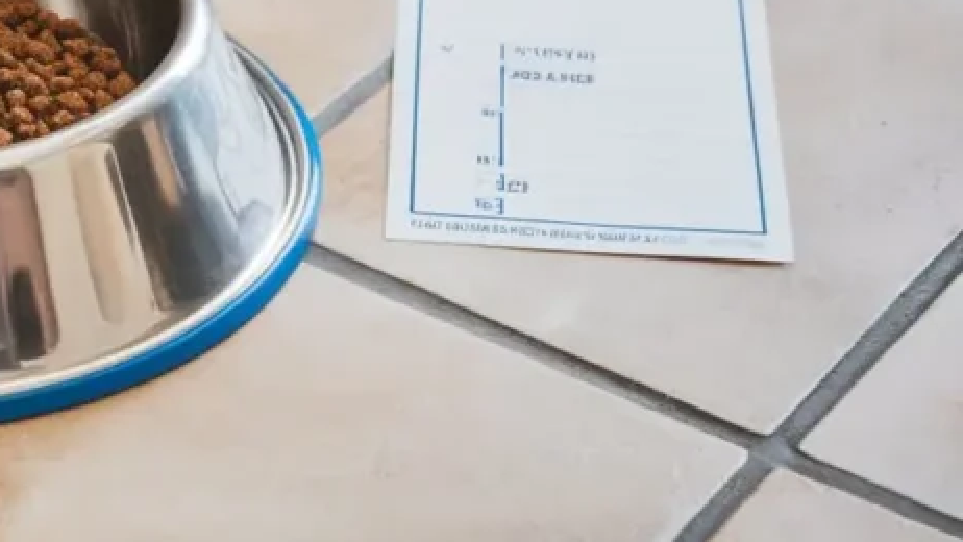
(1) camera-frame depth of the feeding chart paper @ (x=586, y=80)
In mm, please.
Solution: 1356 mm
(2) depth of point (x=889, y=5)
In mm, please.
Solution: 1385 mm
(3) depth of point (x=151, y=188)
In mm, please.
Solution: 1240 mm
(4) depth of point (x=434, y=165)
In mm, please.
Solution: 1322 mm
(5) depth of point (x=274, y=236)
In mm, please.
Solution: 1286 mm
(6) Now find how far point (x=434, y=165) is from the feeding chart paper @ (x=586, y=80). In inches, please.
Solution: 2.6 in
